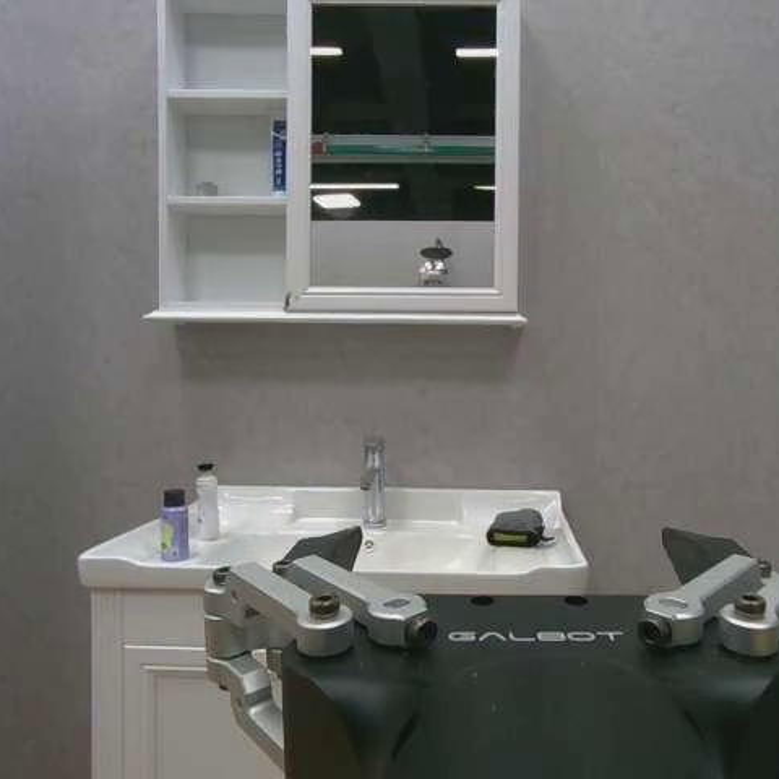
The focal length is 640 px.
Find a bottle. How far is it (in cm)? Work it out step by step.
Pixel: (206, 486)
Endpoints: (206, 463), (209, 539)
Size in the image = √((209 - 206)² + (539 - 463)²) = 76 px
Real size ≈ 14.7 cm
Depth = focal length · real size / size in the image = 640 · 14.7 / 76 = 123.8 cm
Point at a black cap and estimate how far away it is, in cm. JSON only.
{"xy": [174, 495], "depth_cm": 104.6}
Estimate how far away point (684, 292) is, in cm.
138.8
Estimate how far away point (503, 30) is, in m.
1.283
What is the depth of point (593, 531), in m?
1.420
